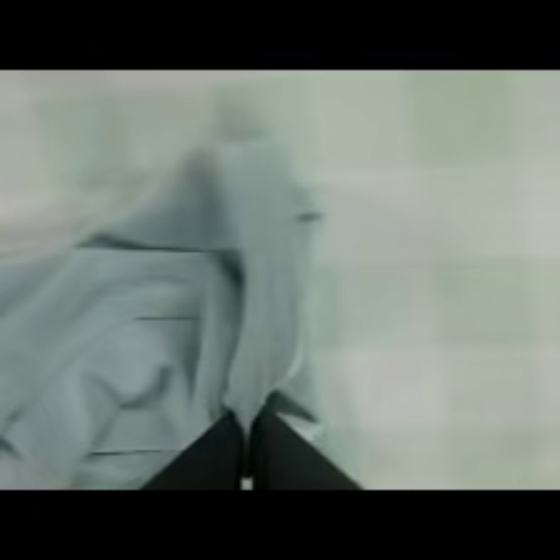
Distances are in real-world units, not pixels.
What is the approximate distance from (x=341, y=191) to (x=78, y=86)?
11.9cm

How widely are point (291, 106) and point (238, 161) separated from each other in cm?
3.1

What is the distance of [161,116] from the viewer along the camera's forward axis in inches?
9.56

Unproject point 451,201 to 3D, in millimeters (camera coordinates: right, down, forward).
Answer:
(87, -47, 240)

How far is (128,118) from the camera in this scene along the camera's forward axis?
244 millimetres

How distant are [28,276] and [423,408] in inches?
7.44

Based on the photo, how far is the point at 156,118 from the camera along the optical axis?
243 millimetres

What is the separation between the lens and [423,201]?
9.48 inches

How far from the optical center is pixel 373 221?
0.803 ft

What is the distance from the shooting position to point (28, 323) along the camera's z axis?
25.9cm

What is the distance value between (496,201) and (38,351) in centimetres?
20.9

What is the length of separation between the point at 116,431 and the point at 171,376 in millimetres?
37

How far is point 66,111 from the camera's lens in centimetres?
24.6

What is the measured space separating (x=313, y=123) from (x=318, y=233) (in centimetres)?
4.6

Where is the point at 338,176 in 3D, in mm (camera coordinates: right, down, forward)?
(40, -58, 242)

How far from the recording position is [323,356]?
0.263 meters

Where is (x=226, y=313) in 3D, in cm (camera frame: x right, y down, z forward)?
(-0.8, 0.0, 25.3)

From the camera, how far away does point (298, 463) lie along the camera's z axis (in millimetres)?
146
